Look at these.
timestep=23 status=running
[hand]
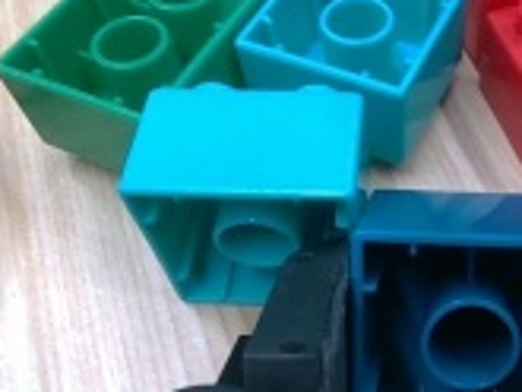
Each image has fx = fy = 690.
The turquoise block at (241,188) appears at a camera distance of 8 cm.
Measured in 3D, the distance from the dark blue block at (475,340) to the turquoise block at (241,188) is 3 cm.
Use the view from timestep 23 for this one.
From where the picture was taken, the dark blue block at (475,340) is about 8 cm away.
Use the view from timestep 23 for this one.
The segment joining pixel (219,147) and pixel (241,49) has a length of 4 cm.
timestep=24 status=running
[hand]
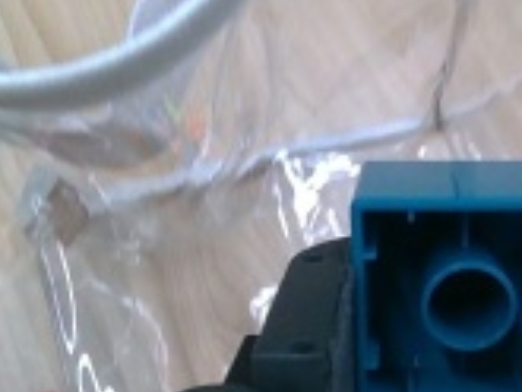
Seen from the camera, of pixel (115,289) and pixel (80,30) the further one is pixel (80,30).
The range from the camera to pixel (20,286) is 30 cm.
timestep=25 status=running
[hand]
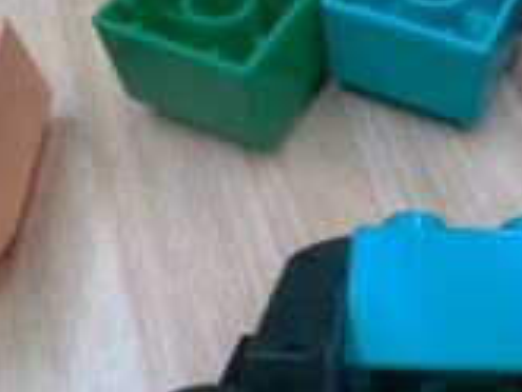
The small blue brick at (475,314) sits 7 cm from the camera.
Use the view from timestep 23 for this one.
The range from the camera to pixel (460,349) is 8 cm.
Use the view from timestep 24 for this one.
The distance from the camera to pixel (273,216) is 32 cm.
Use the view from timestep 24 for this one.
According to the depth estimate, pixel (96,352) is 29 cm from the camera.
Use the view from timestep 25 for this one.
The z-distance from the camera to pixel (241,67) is 12 cm.
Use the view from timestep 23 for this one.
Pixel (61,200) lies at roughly 14 cm from the camera.
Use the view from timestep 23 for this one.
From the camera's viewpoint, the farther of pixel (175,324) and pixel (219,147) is pixel (175,324).
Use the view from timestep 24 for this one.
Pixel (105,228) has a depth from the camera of 31 cm.
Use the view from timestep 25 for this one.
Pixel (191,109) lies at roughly 13 cm from the camera.
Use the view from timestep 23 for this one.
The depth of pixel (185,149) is 9 cm.
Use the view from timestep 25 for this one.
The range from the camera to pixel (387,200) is 13 cm.
